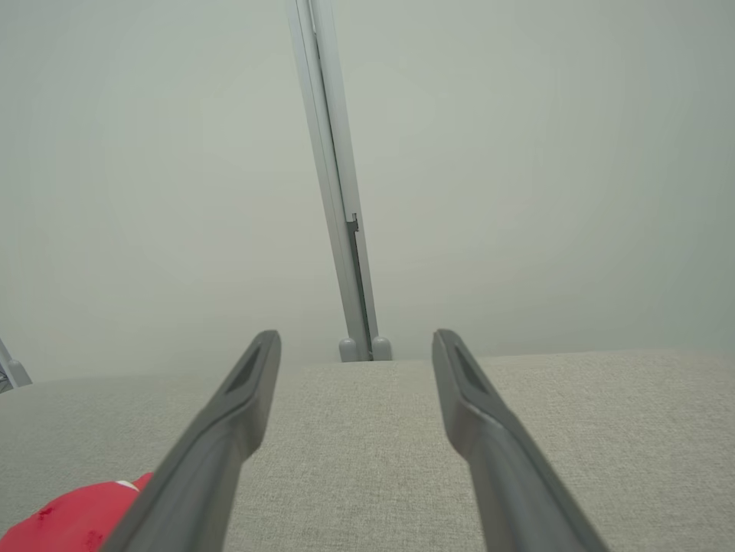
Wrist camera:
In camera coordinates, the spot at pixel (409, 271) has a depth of 73 centimetres.
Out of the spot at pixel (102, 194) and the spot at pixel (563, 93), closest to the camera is the spot at pixel (563, 93).
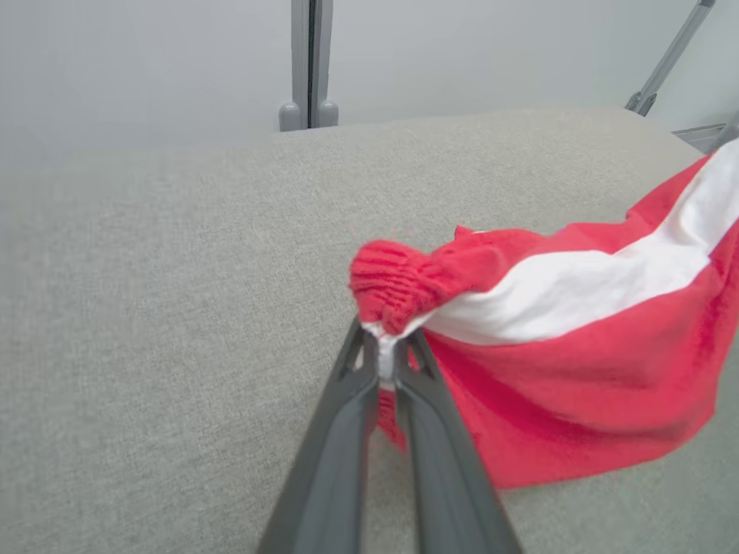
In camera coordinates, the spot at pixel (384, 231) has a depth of 30 centimetres.
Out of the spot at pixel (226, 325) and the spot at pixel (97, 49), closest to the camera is the spot at pixel (226, 325).
